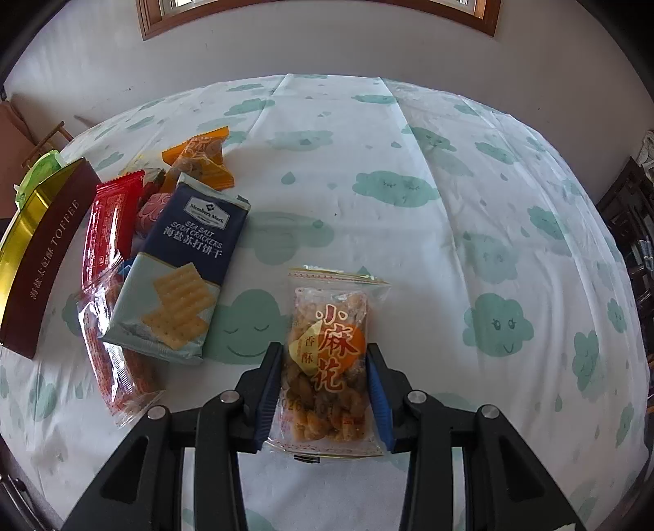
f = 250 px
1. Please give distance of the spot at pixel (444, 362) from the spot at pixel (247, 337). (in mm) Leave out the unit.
110
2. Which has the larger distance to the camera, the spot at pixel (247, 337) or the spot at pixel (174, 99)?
spot at pixel (174, 99)
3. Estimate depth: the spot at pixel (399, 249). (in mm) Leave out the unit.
159
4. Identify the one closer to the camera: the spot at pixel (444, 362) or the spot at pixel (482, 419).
spot at pixel (482, 419)
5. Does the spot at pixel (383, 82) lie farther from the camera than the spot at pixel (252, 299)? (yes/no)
yes
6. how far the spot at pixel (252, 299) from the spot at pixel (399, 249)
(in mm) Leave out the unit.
97
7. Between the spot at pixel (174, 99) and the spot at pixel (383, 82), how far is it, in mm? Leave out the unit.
408
